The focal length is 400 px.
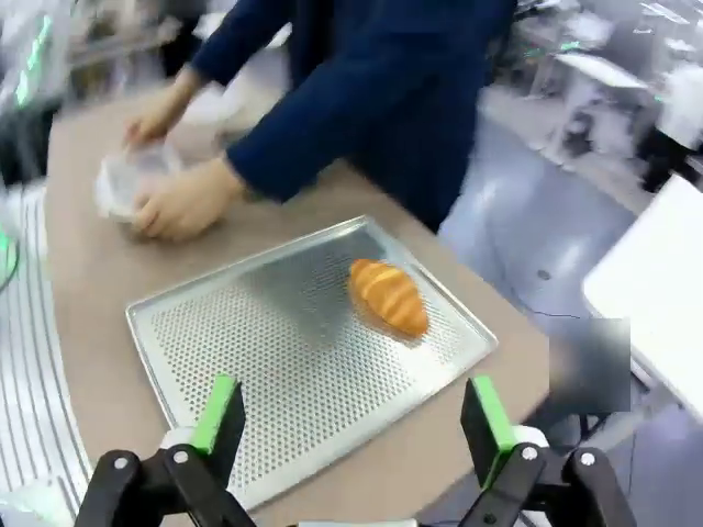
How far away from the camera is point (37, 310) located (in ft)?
1.979

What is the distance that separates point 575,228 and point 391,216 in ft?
7.121

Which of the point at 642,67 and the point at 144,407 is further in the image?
the point at 642,67

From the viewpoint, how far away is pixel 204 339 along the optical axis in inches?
18.53

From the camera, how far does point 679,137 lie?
219.3 cm

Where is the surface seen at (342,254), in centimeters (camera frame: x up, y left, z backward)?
(2.7, 1.6, -60.6)

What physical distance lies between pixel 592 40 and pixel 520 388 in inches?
178.55

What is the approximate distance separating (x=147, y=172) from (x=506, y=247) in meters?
1.891

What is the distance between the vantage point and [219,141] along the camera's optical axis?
2.616ft

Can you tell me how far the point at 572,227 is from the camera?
2343 mm

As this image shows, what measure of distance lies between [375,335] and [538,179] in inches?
106.34

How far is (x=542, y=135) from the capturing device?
129.81 inches

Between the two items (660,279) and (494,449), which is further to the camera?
(660,279)

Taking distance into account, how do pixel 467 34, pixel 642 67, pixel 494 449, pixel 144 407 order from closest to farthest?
pixel 494 449 → pixel 144 407 → pixel 467 34 → pixel 642 67

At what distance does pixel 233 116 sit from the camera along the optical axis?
88.5cm

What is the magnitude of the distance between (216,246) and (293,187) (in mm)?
159

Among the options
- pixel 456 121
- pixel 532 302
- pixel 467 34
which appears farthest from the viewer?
pixel 532 302

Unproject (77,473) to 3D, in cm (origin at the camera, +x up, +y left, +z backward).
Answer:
(-29.6, 40.3, -42.6)

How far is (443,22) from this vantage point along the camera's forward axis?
0.442m

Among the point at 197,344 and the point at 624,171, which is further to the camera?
the point at 624,171

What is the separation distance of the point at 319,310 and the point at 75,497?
1.524 ft

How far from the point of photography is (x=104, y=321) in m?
0.463

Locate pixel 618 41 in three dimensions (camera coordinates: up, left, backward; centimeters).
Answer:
(273.3, -315.7, -335.8)
